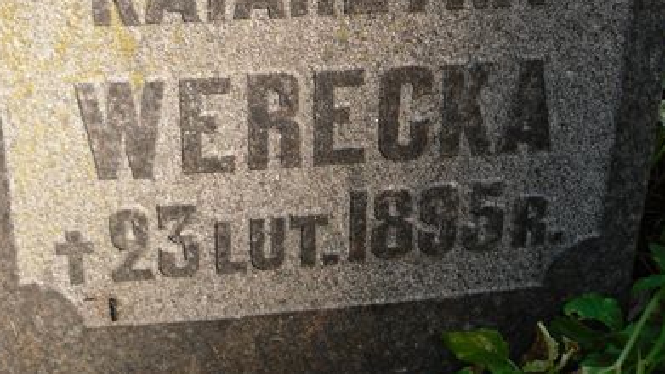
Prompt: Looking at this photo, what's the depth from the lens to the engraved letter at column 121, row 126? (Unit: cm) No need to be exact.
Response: ~81 cm

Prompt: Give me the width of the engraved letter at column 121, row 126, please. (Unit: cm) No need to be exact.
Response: ~5 cm

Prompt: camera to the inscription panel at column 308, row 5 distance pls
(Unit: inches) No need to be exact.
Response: ~32 in

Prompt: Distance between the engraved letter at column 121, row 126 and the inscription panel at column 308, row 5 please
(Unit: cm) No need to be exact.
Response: ~12 cm

